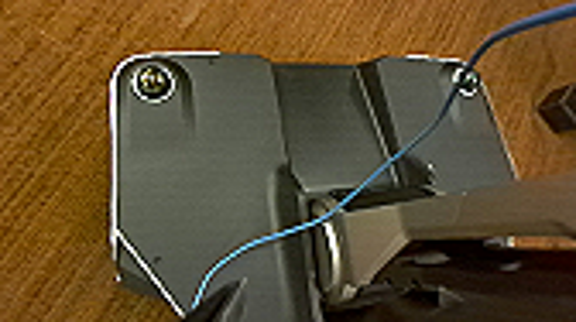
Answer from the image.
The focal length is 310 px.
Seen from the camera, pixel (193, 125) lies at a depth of 42.8 centimetres.
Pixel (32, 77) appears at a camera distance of 60.2 centimetres.
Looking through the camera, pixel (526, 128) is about 98.4 centimetres away.
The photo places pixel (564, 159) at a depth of 100.5 centimetres.
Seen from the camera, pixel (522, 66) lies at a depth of 99.6 centimetres.
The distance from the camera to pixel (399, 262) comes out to 29.6 centimetres.
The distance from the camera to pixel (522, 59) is 100.2 centimetres.
